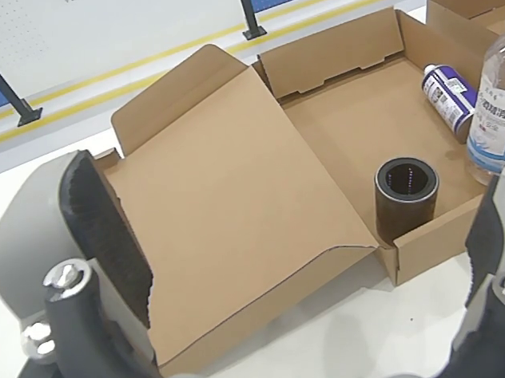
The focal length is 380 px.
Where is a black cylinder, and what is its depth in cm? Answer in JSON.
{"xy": [406, 182], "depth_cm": 32.5}
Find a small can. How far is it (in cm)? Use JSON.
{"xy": [445, 88], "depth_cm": 42.5}
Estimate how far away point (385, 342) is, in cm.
29.6
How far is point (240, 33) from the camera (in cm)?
248.7
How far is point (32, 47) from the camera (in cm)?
212.0
